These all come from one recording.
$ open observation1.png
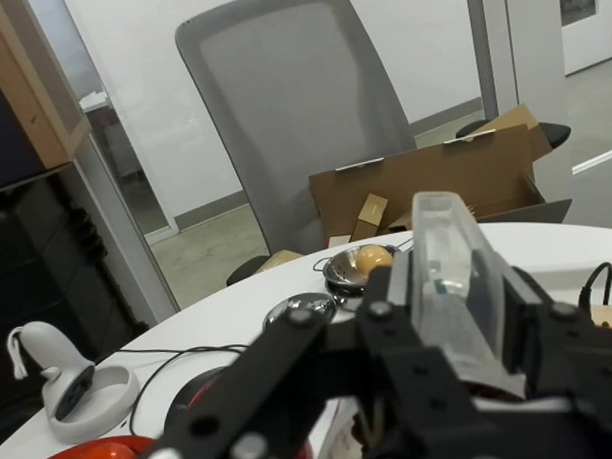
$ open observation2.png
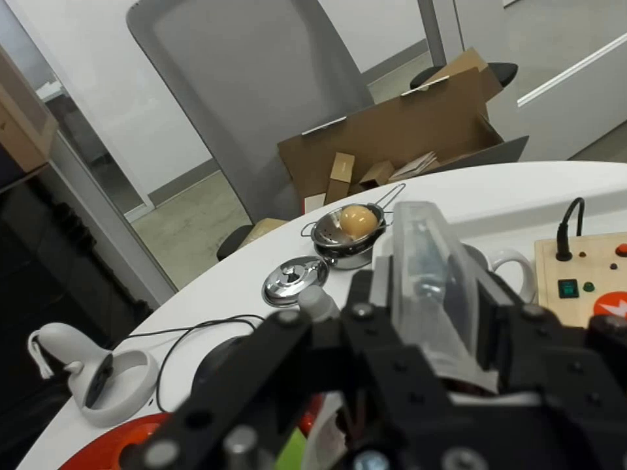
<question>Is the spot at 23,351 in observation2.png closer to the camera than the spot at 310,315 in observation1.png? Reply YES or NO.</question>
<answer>NO</answer>
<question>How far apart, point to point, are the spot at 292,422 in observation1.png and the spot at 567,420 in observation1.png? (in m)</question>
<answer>0.057</answer>
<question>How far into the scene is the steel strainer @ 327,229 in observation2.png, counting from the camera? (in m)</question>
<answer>0.664</answer>
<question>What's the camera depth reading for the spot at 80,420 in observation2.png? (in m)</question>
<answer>0.604</answer>
